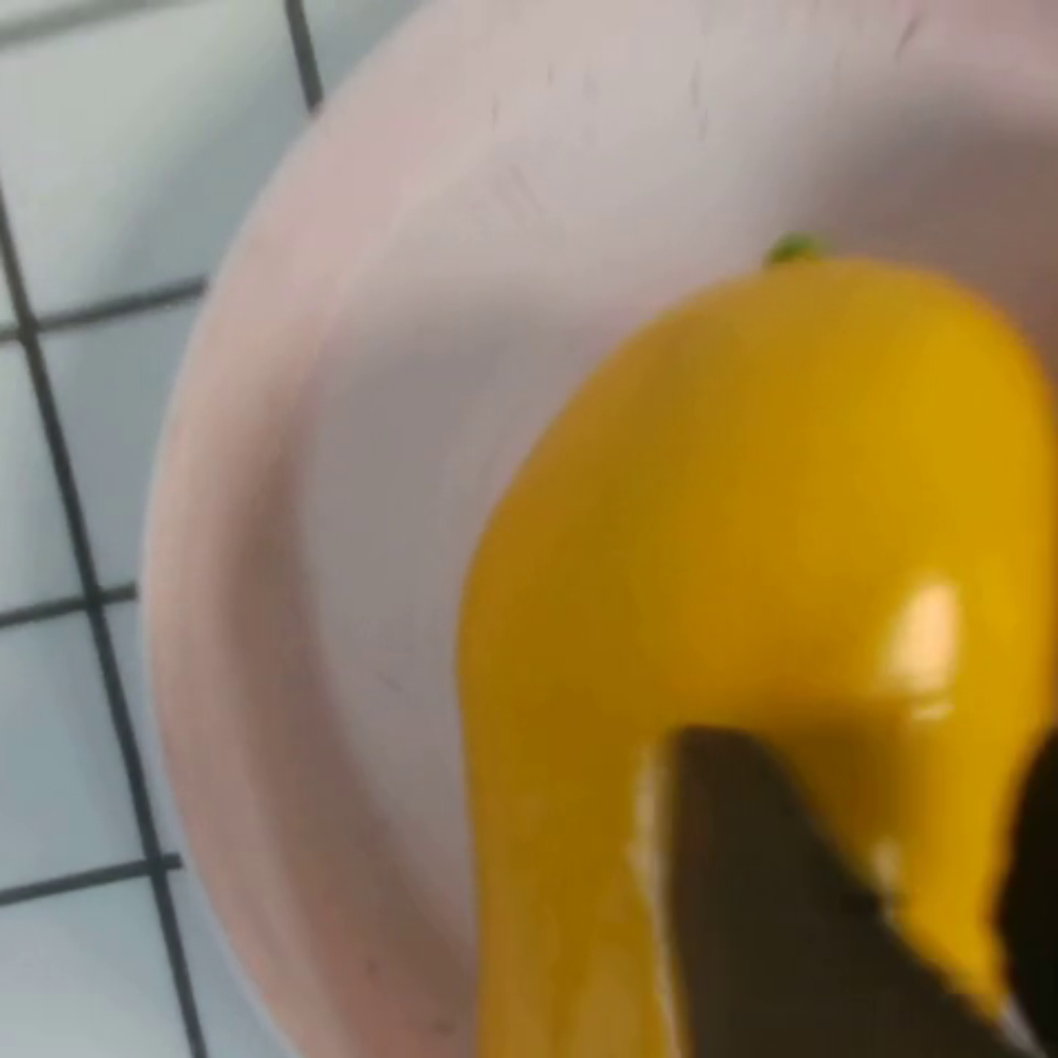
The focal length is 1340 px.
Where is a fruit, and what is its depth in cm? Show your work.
Pixel: (784, 531)
Edges: (460, 659), (1054, 659)
Size in the image = 1054 − 460 = 594 px
Actual size ≈ 6.4 cm
Depth = focal length × actual size / size in the image = 1340 × 6.4 / 594 = 14.4 cm
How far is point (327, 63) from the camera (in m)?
0.198
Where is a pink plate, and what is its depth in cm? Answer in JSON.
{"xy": [537, 167], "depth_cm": 19.1}
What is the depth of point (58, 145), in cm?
20.2
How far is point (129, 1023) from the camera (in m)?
0.207
